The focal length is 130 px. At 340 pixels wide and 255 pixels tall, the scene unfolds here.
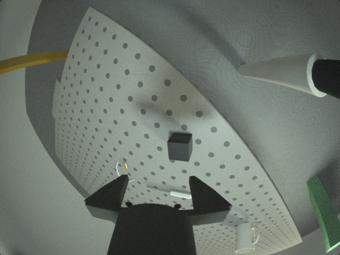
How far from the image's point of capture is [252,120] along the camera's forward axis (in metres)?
0.915

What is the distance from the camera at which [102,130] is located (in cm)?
37.3

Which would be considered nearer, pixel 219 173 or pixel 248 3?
pixel 219 173

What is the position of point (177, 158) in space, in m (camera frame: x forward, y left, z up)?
(0.267, -0.016, -0.064)

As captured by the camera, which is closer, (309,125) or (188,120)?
(188,120)

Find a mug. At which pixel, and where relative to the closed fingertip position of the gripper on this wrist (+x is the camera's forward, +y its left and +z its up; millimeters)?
(246, 238), offset (162, -288, -341)

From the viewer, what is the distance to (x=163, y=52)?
92.9 centimetres

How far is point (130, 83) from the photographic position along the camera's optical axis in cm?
28.0

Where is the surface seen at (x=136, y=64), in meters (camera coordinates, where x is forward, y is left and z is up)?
(0.257, 0.072, 0.136)

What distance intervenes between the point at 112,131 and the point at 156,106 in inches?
6.69

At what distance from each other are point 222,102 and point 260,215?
81.2cm

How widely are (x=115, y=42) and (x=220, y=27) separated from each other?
860 mm

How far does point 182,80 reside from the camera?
243 millimetres

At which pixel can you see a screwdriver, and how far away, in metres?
(174, 193), 0.363 metres

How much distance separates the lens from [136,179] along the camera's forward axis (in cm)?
41.6

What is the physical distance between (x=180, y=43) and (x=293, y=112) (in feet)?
3.531

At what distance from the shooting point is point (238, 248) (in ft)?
0.912

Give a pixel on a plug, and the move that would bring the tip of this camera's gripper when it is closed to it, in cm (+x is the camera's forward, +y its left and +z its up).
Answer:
(125,165), offset (25.4, 12.6, -6.6)

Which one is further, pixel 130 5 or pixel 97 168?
pixel 130 5

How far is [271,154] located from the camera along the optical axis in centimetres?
95.4

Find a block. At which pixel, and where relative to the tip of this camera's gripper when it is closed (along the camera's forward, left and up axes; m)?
(180, 146), offset (0.117, -0.033, 0.019)
